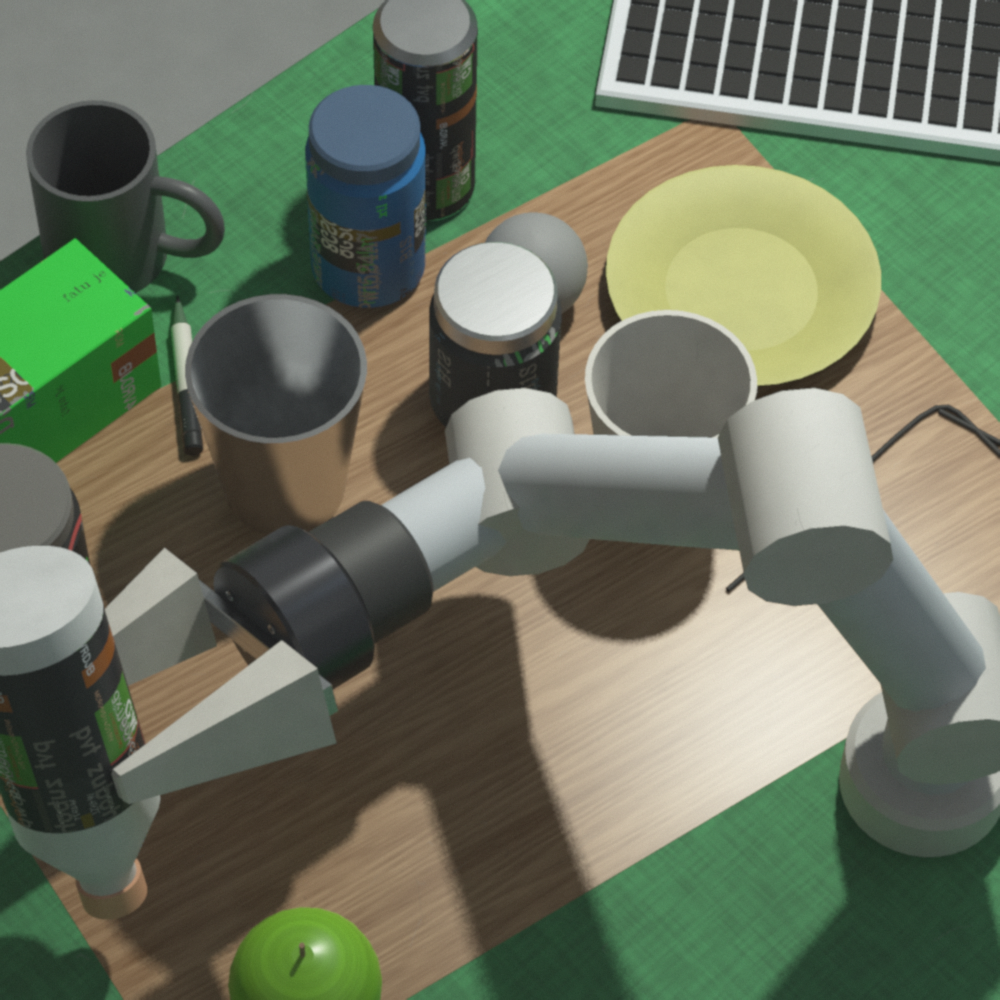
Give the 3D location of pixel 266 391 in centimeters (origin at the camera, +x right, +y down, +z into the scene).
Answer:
(-11.7, -5.4, 155.8)

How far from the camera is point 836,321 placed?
1622 mm

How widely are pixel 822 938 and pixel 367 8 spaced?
5.317 ft

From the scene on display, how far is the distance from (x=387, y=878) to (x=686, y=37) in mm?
532

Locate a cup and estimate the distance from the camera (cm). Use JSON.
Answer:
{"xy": [278, 394], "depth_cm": 156.2}

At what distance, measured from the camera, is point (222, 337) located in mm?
1513

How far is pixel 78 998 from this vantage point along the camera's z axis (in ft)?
4.664

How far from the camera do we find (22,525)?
4.733 feet

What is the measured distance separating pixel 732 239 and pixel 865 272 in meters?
0.075

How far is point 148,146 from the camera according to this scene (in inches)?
62.91

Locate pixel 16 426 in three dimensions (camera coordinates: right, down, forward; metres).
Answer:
(-0.237, -0.036, 1.528)

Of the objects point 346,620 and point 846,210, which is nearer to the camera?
point 346,620

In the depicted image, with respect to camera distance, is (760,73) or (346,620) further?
(760,73)

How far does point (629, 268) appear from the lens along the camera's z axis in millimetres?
1635

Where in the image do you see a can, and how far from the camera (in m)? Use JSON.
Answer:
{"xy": [435, 87], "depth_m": 1.571}

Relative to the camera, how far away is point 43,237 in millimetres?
1616

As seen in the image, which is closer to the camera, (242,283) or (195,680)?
(195,680)

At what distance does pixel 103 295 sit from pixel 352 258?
0.430 feet

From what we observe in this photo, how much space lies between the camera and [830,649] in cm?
152.8
